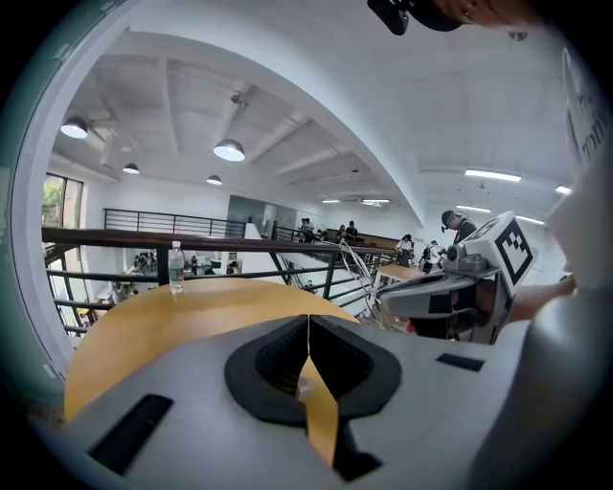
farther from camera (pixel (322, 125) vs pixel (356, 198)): Pixel (356, 198)
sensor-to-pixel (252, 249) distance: 0.85 m
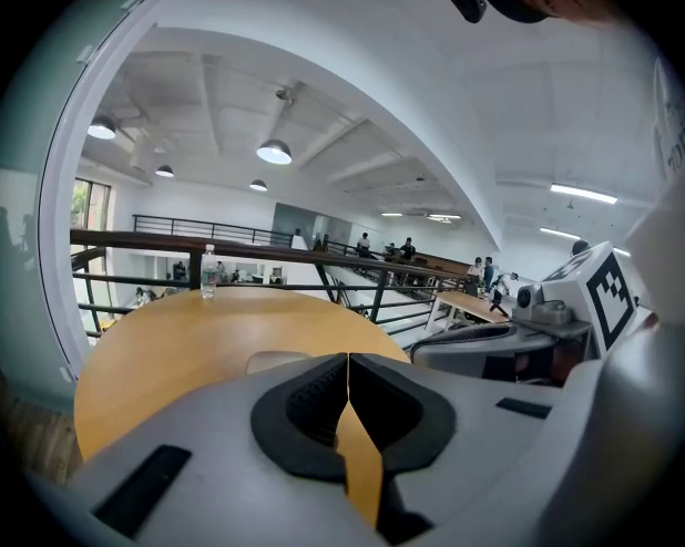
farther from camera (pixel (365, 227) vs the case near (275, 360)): Pixel (365, 227)
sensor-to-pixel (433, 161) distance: 1.32 m
